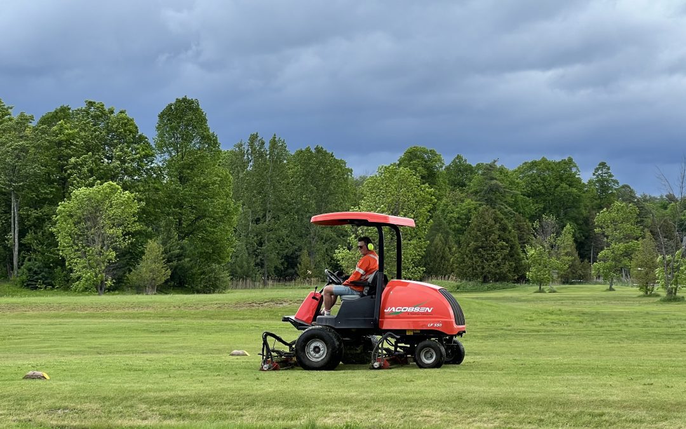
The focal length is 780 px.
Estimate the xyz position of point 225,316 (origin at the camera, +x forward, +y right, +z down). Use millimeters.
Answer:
(37812, -5720, 4965)

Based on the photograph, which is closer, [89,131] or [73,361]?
[73,361]

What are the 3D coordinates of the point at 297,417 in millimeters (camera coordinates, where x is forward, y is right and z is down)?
(10812, -630, 2822)

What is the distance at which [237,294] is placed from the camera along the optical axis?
1929 inches

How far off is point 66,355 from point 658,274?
160ft

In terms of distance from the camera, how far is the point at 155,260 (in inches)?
2410

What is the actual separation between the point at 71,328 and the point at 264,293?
15921 mm

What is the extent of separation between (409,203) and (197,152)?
22.1m

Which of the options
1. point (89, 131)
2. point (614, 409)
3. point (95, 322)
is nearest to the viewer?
point (614, 409)

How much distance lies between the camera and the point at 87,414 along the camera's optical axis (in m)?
11.1

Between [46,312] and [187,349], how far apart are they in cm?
1990

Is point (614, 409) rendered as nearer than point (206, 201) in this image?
Yes

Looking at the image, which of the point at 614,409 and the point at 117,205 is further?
the point at 117,205

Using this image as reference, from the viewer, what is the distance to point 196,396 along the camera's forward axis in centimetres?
1186

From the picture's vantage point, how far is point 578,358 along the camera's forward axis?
59.4 feet

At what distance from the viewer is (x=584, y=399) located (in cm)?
1123

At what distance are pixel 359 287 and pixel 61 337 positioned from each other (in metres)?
15.9

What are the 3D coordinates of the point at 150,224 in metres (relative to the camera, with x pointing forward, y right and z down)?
(73.31, -18.15, 0.96)

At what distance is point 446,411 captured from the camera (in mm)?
10836

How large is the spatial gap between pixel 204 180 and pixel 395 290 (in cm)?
5803

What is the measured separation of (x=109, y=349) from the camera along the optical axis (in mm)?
22703

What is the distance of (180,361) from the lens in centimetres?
1723

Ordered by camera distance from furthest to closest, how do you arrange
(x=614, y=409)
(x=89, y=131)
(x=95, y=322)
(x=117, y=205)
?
(x=89, y=131) > (x=117, y=205) > (x=95, y=322) > (x=614, y=409)
